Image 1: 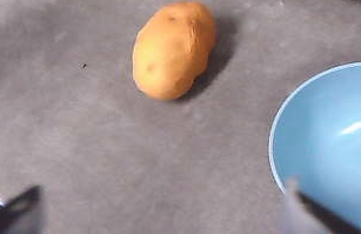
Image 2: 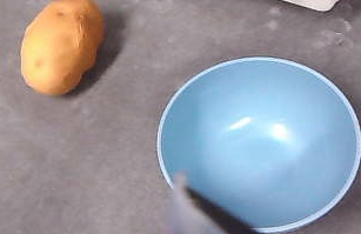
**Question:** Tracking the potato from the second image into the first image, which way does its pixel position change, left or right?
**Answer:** Right.

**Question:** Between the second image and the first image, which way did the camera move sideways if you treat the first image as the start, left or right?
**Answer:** Right.

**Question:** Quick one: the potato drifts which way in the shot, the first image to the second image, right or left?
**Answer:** Left.

